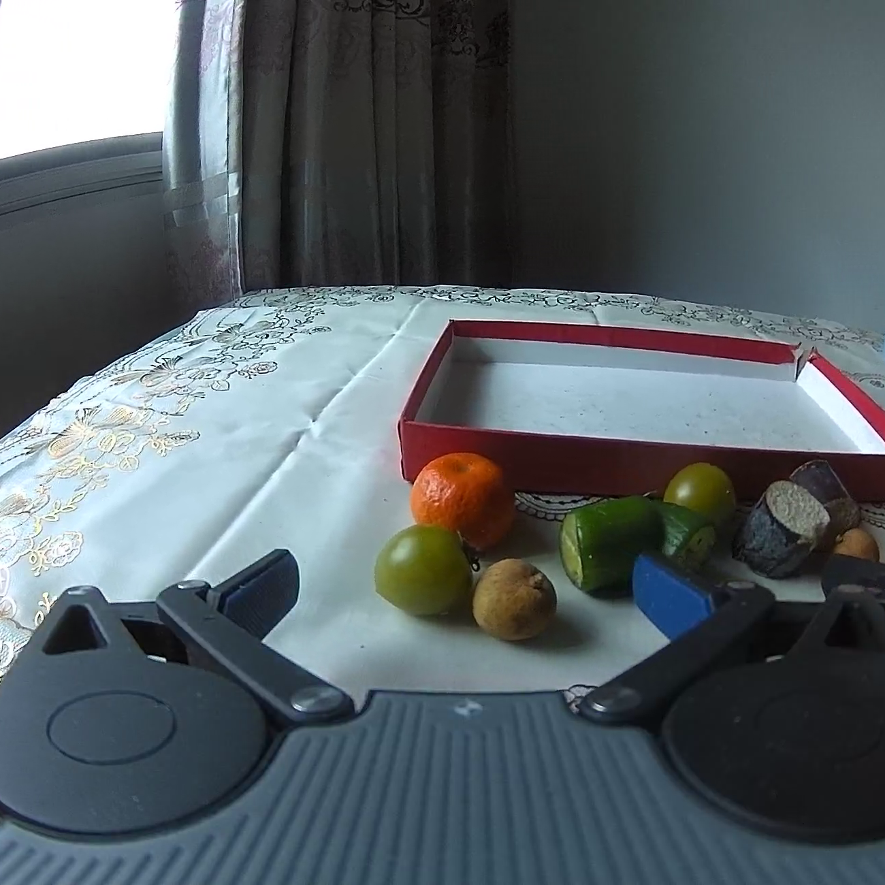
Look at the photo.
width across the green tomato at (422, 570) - 34 mm
